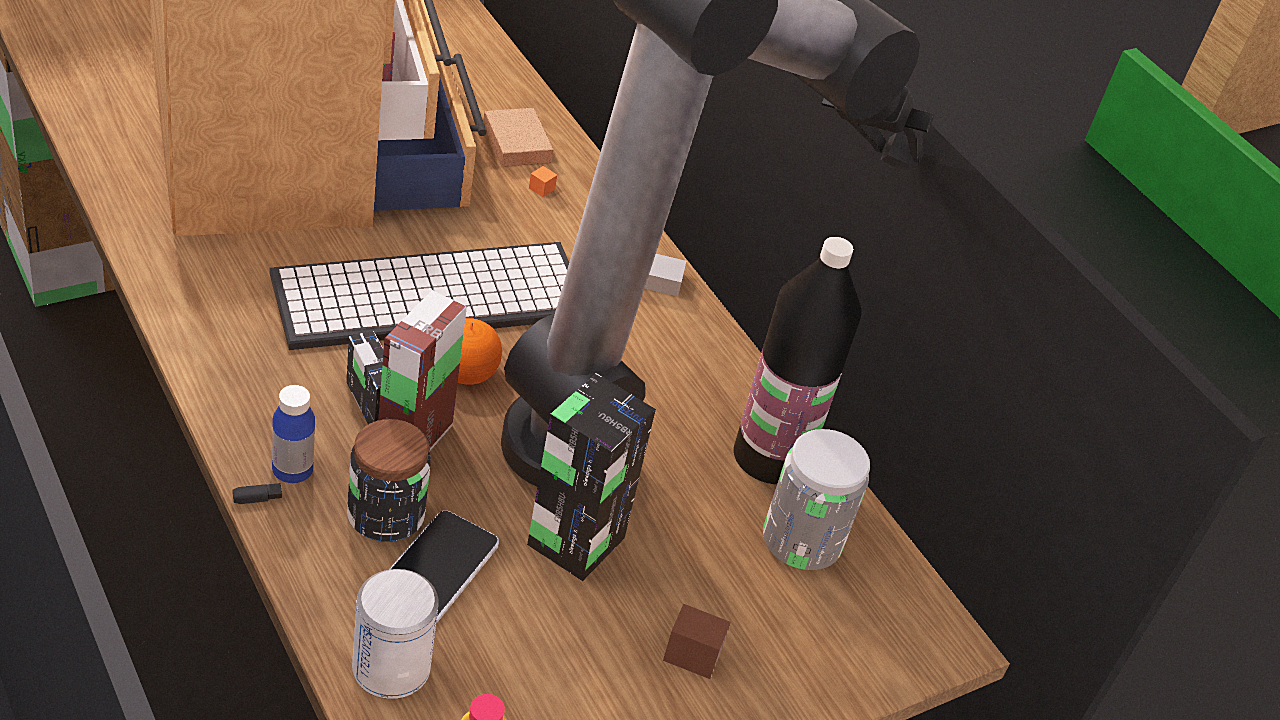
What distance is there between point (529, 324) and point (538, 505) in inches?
13.51

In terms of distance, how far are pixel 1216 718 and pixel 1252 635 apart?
21.2cm

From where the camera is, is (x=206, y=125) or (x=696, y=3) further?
(x=206, y=125)

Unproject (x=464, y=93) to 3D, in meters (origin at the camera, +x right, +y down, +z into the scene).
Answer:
(-0.241, -0.366, 2.259)

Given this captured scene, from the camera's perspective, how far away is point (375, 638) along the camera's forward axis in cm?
148.2

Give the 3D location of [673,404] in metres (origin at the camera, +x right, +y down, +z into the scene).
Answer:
(0.039, 0.051, 1.890)

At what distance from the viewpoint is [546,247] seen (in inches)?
79.79

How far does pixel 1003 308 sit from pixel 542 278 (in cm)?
54.5

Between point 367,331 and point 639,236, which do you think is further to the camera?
point 367,331

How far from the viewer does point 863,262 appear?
2.071 m

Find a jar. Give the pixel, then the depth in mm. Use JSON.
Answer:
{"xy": [816, 499], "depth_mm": 1662}

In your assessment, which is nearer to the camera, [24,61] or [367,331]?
[367,331]

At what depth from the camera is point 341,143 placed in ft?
6.320

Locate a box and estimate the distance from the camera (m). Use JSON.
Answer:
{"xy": [518, 137], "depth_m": 2.169}

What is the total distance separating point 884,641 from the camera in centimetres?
169.2

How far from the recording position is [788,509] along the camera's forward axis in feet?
5.558

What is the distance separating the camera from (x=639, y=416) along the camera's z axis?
1.587 meters

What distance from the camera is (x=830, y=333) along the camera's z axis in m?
1.668

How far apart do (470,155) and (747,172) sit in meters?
0.432
